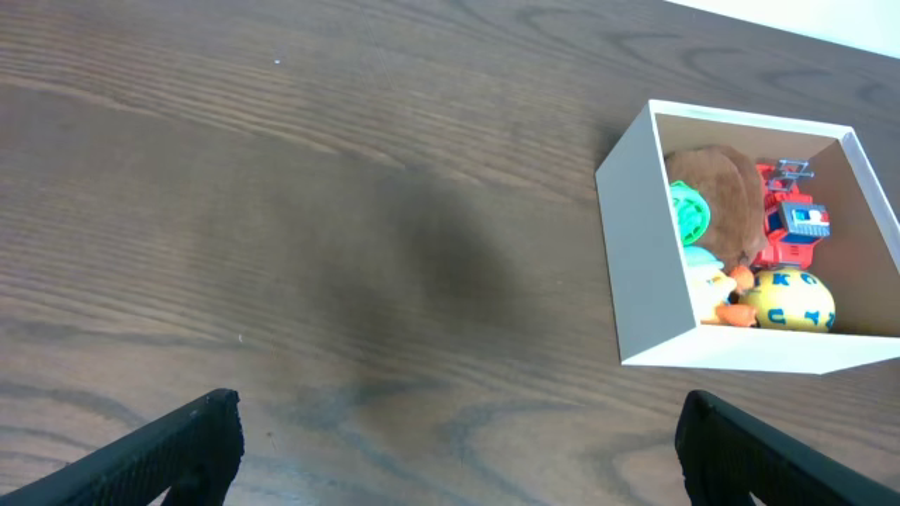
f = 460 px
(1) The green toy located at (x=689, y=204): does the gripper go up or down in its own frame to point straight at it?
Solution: In the gripper frame, the vertical direction toward the green toy located at (x=689, y=204) is down.
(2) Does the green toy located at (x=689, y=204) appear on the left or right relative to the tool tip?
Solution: right
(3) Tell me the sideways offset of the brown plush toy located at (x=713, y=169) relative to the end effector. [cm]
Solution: Roughly 20.7 centimeters right for the brown plush toy located at (x=713, y=169).
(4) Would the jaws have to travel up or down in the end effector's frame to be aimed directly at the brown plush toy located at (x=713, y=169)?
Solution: In gripper coordinates, the vertical direction toward the brown plush toy located at (x=713, y=169) is down.
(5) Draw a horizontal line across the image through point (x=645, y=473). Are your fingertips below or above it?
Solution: In the image, the fingertips are above point (x=645, y=473).
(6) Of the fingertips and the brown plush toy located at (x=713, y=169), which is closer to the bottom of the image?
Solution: The fingertips are closer to the bottom edge than the brown plush toy located at (x=713, y=169).
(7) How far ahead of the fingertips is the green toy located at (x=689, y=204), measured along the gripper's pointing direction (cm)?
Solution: Close to 25.6 centimeters.
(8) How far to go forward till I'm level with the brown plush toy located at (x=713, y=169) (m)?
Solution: The brown plush toy located at (x=713, y=169): 0.284 meters.
